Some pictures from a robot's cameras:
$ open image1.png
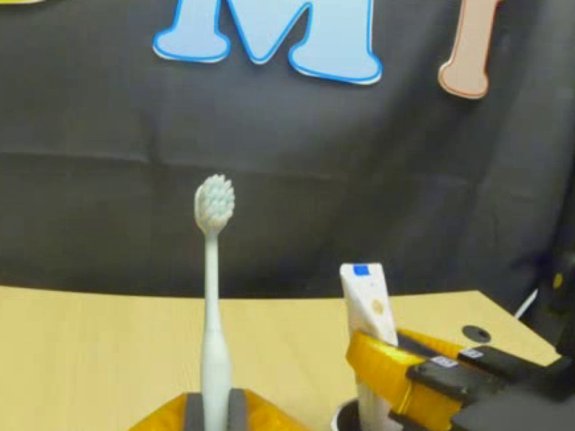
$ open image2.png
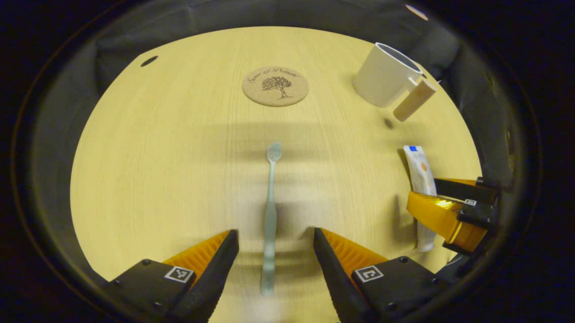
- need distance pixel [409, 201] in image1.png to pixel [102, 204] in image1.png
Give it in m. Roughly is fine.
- 0.60 m
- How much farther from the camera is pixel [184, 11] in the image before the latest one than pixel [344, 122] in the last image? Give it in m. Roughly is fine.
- 0.42 m
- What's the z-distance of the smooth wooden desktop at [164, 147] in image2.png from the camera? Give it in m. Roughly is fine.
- 0.16 m
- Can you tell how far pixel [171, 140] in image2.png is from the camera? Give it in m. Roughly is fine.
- 0.16 m
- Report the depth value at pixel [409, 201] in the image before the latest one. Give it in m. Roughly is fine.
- 0.86 m
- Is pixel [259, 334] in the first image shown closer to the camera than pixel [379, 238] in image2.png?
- No
